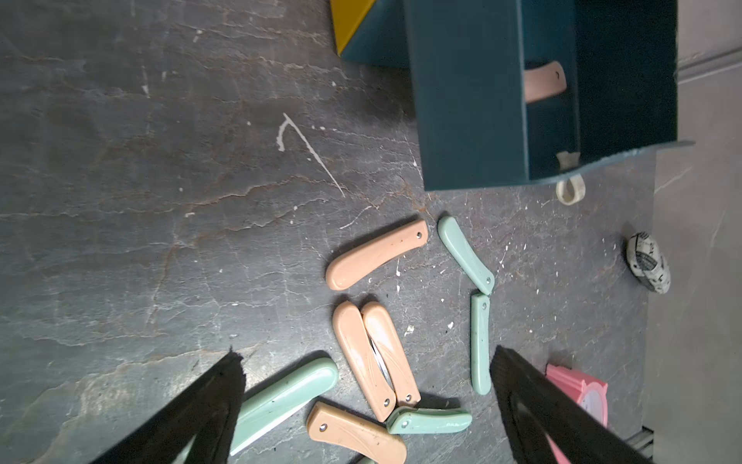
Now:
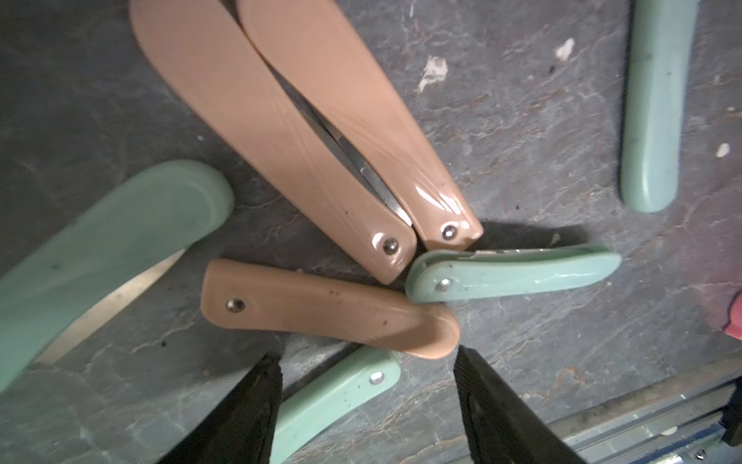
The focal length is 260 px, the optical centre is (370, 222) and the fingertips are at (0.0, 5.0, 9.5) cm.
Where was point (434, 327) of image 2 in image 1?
[396, 449]
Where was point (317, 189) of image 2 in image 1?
[368, 376]
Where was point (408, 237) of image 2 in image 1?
[393, 399]
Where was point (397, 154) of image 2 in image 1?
[396, 364]
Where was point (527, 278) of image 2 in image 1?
[436, 424]
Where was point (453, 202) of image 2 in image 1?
[411, 384]
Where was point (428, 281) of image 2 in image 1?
[399, 422]
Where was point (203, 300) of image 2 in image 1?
[312, 424]
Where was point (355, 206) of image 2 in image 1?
[378, 383]
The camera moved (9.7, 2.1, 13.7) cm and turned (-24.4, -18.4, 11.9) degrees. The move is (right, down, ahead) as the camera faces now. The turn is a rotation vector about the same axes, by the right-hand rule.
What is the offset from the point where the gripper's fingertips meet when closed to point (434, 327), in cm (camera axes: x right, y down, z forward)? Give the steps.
Same point in image 1: (396, 449)
Lens distortion: small
With the camera's turn undone = (396, 449) rotated by (24.4, 18.4, -11.9) degrees = (502, 296)
Parallax in x = 502 - 434 = 68 px
Pixels from centre = 502 - 370 = 132 px
Depth = (focal length * move right - pixels from centre * move ahead) / parallax = (260 * 9.7 - 132 * 13.7) / 68 = (2522 - 1808.4) / 68 = 713.6 / 68 = 10.5 cm
Right of the camera ~ 2.6 cm
Down from the camera ~ 4.0 cm
Offset = (right, down, depth) - fingertips = (2.6, 4.0, 10.5) - (0.0, 5.0, 9.5) = (2.6, -1.0, 1.0) cm
Is that point where the fingertips would close? maybe
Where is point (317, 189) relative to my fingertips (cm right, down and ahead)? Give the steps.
Same point in image 1: (368, 376)
Lens distortion: small
With the camera's turn undone = (368, 376) rotated by (24.4, 18.4, -11.9) degrees = (468, 244)
Parallax in x = 468 - 317 = 151 px
Pixels from centre = 468 - 370 = 98 px
Depth = (focal length * move right - pixels from centre * move ahead) / parallax = (260 * 9.7 - 98 * 13.7) / 151 = (2522 - 1342.6) / 151 = 1179.4 / 151 = 7.8 cm
Right of the camera = (x - centre x) * depth / focal length = (317 - 370) * 7.8 / 260 = -1.6 cm
Down from the camera = (y - centre y) * depth / focal length = (189 - 222) * 7.8 / 260 = -1.0 cm
Offset = (right, down, depth) - fingertips = (-1.6, -1.0, 7.8) - (0.0, 5.0, 9.5) = (-1.6, -6.0, -1.7) cm
Is that point where the fingertips would close? no
